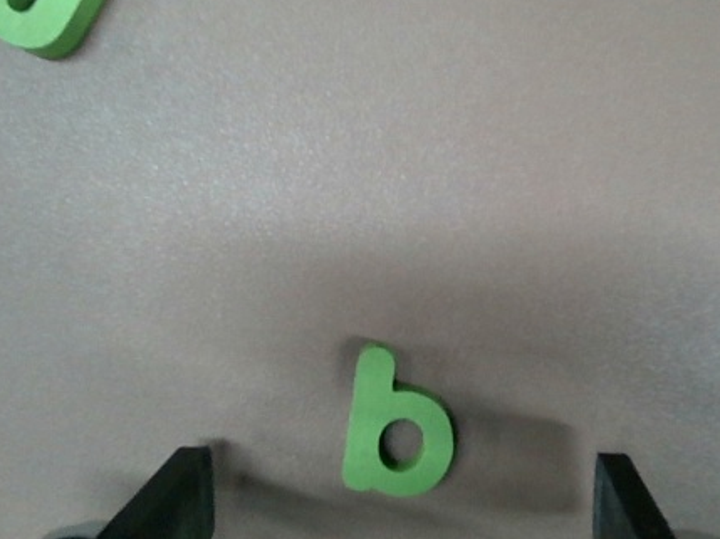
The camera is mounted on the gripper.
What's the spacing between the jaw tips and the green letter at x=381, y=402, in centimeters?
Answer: 3.1cm
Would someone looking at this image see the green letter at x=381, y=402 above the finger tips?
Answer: yes
